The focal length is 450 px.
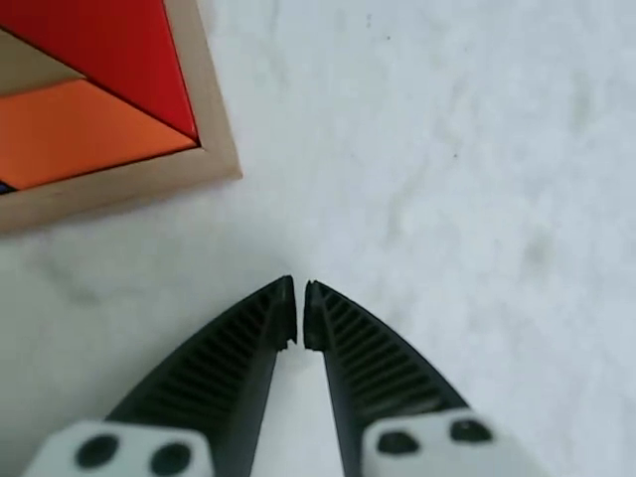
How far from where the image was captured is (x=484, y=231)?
13.8 centimetres

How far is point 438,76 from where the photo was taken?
0.141 m

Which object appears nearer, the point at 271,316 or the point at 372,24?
the point at 271,316

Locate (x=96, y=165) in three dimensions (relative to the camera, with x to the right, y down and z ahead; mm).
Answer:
(-64, -20, 124)

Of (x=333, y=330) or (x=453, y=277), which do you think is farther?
(x=453, y=277)

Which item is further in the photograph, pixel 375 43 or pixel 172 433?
pixel 375 43

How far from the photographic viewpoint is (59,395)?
0.125m

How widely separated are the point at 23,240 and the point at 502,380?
0.145 m

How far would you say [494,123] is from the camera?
0.462ft

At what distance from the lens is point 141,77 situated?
12.5 centimetres

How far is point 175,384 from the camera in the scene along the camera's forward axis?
0.295 ft

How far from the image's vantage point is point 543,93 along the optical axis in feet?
0.469

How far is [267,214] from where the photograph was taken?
134mm

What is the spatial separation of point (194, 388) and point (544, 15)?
0.496 feet

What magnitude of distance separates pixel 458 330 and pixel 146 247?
0.313 ft

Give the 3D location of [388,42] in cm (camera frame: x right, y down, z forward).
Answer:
(1.8, -6.2, 14.1)

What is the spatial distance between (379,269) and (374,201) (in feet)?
0.069

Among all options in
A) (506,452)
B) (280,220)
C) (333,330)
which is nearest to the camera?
(506,452)

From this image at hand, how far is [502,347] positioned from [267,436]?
74 mm

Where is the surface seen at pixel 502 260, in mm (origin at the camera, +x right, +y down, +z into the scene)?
(53, 7, 137)

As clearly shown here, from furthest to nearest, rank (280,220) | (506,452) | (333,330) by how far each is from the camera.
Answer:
(280,220) > (333,330) > (506,452)

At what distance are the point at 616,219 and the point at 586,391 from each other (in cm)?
5.4

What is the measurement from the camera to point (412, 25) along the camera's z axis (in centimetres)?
14.2
